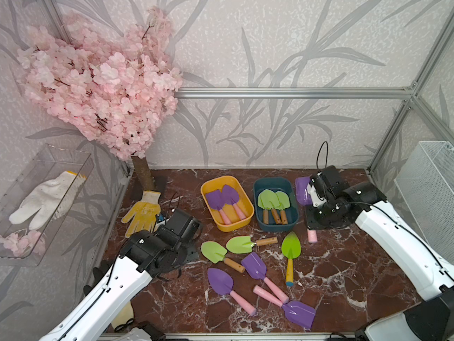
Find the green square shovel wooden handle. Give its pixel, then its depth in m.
(263, 201), 1.095 m
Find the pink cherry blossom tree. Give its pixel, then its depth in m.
(118, 85), 0.671 m
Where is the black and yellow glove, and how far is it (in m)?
(126, 314), 0.812 m
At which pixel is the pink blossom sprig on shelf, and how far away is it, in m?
(20, 243), 0.605 m
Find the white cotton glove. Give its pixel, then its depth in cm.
(54, 197), 71.1 cm
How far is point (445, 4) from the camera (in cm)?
76.9
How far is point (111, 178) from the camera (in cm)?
115.4
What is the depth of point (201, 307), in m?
0.835
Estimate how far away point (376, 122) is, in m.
1.097
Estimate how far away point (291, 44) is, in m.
0.858
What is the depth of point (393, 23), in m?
0.811
